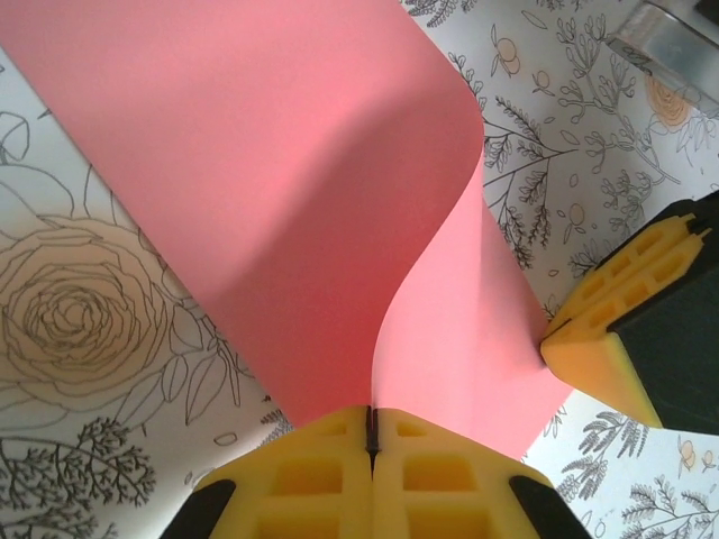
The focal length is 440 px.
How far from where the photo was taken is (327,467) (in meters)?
0.070

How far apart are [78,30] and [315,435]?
104 mm

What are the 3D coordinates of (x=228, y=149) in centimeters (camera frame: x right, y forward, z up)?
(-3.5, 11.3, 3.1)

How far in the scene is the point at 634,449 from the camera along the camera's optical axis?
18.9cm

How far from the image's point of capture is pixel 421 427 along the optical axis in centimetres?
8.0

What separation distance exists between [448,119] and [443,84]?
0.039 ft

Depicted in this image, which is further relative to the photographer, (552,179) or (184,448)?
(552,179)

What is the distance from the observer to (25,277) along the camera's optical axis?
9.3 centimetres

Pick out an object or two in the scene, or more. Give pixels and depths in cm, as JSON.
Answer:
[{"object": "sheet", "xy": [281, 191], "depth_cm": 11.9}]

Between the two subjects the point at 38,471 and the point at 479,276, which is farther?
the point at 479,276

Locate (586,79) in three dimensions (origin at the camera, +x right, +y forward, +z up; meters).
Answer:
(0.094, 0.183, 0.081)

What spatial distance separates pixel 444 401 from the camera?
14.1cm

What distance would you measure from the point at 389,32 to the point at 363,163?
0.044 m

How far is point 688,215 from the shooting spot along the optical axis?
139mm

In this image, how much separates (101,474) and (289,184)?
8.3 cm

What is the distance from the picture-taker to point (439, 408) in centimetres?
14.1

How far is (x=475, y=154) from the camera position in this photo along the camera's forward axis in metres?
0.149

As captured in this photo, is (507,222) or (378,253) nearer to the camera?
(378,253)
